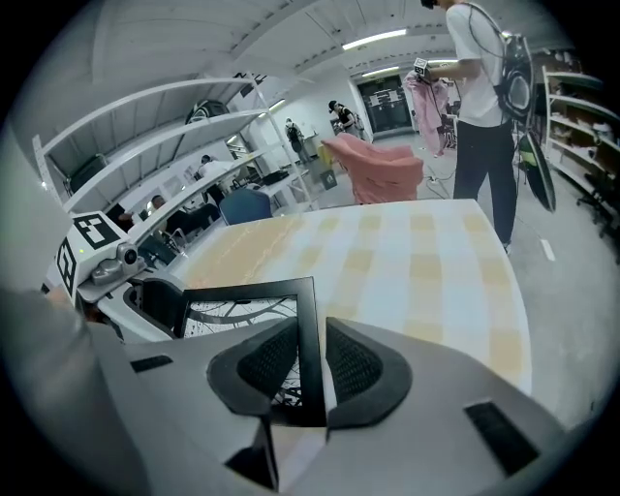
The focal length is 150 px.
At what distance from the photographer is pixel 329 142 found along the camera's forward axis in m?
0.906

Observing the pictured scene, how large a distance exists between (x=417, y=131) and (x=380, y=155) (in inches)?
250.00

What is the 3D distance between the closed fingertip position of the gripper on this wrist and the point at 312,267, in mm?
90

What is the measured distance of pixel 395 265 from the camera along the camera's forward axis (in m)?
0.144

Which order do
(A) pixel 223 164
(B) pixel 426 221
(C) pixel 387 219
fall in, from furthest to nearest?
(A) pixel 223 164 > (C) pixel 387 219 > (B) pixel 426 221

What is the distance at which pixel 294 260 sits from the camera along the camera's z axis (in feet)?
0.723

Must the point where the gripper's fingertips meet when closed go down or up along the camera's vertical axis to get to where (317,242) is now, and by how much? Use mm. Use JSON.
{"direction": "up", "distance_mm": 58}

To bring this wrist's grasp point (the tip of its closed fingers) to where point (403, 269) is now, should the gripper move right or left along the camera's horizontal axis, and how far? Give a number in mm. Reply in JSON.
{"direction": "right", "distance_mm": 104}

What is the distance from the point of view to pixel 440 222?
155 mm

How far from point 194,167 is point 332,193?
4.773 meters

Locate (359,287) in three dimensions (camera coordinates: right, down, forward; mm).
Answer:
(51, 44, 146)

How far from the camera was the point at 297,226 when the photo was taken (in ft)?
0.955

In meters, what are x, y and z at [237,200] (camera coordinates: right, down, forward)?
(-0.596, -0.368, 1.073)

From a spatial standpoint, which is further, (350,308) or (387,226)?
(387,226)

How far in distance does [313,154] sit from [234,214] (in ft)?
16.103

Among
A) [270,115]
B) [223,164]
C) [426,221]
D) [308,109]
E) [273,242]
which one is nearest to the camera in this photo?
[426,221]

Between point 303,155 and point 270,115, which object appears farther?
point 303,155

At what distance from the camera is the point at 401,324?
103 millimetres

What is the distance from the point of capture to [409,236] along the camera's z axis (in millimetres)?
163

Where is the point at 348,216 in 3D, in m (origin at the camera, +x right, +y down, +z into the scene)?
(0.063, -0.050, 0.245)

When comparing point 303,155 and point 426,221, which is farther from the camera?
point 303,155

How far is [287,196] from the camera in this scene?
2347 millimetres

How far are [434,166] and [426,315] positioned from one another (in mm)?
3154

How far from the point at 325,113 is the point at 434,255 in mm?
5535

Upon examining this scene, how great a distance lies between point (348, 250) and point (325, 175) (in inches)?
104.58

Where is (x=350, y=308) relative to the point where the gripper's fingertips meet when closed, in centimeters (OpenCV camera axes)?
(4.5, 0.9, 2.7)

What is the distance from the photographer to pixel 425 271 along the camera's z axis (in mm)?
124
